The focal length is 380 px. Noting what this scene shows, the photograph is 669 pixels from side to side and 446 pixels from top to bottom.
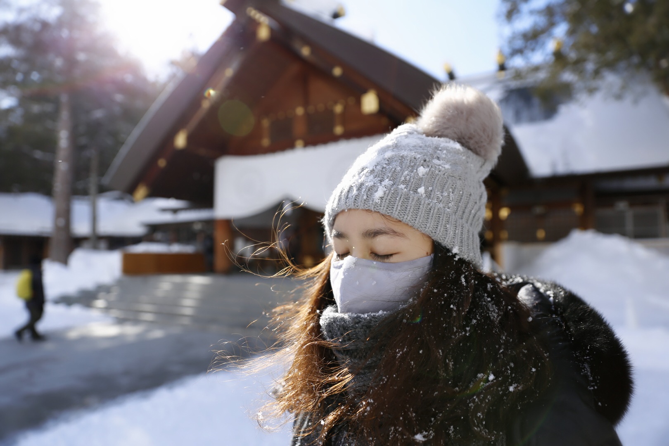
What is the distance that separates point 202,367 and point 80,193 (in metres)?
23.5

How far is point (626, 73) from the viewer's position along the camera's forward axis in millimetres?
9062

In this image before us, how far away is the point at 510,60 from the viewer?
8.41 metres

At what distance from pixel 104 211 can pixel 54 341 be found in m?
20.1

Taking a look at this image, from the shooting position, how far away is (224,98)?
824 cm

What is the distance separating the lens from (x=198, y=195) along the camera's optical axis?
1109 centimetres

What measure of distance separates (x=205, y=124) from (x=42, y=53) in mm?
10031

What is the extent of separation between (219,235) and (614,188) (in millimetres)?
10326

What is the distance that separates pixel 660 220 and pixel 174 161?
40.0ft

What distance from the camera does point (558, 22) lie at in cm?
750

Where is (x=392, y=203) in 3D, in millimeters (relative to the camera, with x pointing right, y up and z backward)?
(161, 53, -1062)

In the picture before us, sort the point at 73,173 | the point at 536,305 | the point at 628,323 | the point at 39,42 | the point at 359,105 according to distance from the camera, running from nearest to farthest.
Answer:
the point at 536,305 → the point at 628,323 → the point at 359,105 → the point at 39,42 → the point at 73,173

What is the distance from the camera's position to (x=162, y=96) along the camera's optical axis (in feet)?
27.6

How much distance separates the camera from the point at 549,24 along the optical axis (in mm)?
7555

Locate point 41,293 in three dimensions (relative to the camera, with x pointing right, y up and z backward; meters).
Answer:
(-4.60, -1.11, -6.03)

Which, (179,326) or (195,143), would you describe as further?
(195,143)

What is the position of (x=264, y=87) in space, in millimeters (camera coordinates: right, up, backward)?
(-1641, 3180, -8992)

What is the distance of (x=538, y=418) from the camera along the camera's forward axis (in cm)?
83

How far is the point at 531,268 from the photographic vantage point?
7.77 metres

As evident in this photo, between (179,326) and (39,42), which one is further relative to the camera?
(39,42)

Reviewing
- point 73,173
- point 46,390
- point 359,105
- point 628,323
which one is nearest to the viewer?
point 46,390

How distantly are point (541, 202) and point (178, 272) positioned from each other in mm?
10477

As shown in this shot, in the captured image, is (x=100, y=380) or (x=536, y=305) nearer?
(x=536, y=305)
